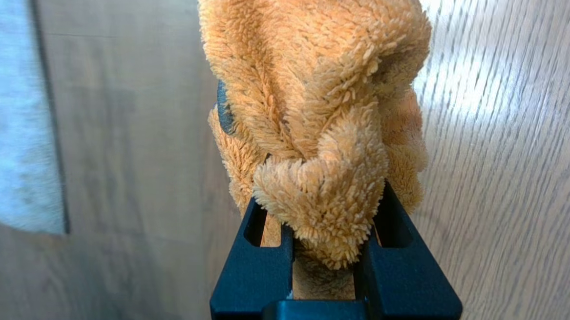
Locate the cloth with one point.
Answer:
[315, 106]

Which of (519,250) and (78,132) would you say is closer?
(519,250)

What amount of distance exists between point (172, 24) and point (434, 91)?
13.11 inches

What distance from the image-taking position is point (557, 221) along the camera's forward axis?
324 millimetres

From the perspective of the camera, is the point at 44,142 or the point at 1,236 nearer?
the point at 44,142

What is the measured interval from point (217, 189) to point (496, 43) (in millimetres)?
372

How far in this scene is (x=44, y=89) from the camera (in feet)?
1.625

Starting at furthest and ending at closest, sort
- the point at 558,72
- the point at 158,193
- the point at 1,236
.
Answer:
1. the point at 1,236
2. the point at 158,193
3. the point at 558,72

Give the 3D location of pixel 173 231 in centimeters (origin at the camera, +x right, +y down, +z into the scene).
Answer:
(-17.5, 11.2, 49.3)

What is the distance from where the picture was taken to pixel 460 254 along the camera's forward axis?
0.363 meters

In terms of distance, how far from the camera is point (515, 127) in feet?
1.034

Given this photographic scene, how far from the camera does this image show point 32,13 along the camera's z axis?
1.527 feet

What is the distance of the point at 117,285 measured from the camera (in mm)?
570

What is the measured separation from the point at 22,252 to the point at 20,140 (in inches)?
10.09

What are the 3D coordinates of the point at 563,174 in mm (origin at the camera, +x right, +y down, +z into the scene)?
(287, 15, 312)

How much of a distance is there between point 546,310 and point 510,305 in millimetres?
36

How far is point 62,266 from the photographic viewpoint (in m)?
0.607

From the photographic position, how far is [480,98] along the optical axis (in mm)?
319
